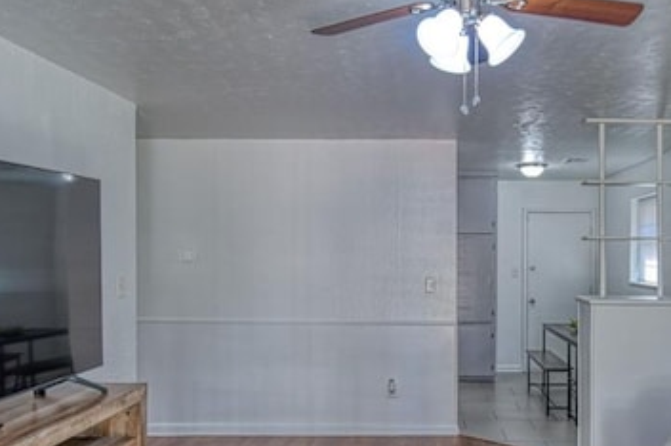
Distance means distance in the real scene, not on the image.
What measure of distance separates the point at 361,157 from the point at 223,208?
120 cm

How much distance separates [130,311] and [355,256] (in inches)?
70.8

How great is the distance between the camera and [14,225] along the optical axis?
2267 millimetres

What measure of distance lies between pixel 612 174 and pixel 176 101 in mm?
4899

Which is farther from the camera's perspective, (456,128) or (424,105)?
(456,128)

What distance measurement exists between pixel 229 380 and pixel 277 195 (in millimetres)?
1545

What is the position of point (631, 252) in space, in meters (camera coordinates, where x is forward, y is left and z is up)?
(6.46, -3.48, -0.35)

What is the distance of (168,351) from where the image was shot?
5005mm

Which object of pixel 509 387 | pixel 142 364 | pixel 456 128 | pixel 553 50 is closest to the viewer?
pixel 553 50

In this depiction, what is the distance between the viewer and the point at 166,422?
4.96 meters

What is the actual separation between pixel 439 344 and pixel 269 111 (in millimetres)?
2259

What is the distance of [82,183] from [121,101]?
1091 millimetres

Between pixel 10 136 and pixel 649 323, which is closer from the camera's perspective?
pixel 10 136

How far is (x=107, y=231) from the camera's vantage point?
11.3 feet

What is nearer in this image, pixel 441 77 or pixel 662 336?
pixel 441 77

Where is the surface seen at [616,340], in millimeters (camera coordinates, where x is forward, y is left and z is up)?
(3598, -1836, -767)

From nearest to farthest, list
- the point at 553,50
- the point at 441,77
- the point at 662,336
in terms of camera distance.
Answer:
the point at 553,50 < the point at 441,77 < the point at 662,336

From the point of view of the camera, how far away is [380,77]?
303 cm

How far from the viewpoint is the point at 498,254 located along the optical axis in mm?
7143

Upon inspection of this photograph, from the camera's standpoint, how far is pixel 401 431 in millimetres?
4678

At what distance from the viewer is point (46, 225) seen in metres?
2.43

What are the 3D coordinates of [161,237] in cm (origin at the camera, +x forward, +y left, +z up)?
(505, 139, -12)

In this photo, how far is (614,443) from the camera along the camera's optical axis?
3591mm
